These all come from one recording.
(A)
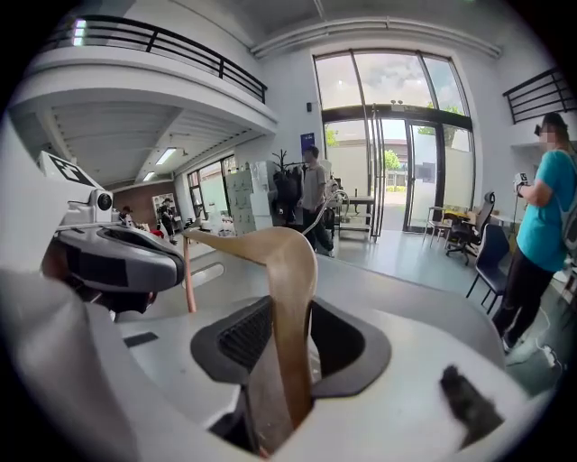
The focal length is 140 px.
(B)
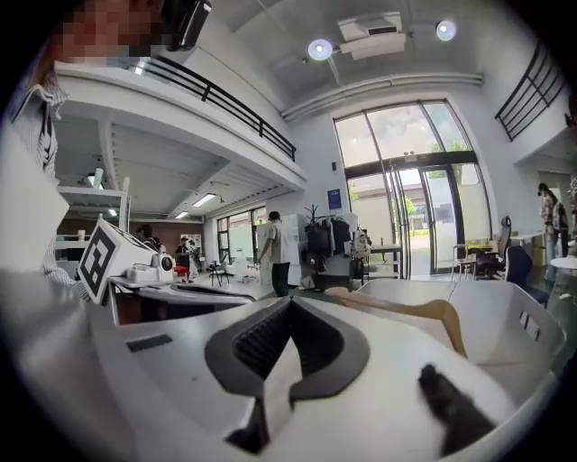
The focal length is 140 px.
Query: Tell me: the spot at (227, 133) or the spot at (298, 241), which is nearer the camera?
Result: the spot at (227, 133)
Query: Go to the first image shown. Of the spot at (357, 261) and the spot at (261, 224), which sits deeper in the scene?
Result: the spot at (261, 224)
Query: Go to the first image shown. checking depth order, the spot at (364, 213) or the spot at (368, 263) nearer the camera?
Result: the spot at (368, 263)
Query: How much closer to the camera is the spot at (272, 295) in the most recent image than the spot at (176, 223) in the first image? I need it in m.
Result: 1.88 m
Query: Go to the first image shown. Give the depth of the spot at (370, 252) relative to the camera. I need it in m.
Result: approx. 2.06 m
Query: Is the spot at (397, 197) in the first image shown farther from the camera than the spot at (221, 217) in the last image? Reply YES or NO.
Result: NO
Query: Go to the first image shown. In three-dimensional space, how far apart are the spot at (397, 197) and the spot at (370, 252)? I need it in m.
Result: approx. 1.55 m
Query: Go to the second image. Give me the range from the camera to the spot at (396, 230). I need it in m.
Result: approx. 2.61 m
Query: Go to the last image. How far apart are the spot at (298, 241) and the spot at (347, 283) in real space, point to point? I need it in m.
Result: approx. 1.42 m
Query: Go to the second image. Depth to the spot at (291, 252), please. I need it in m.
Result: approx. 3.09 m
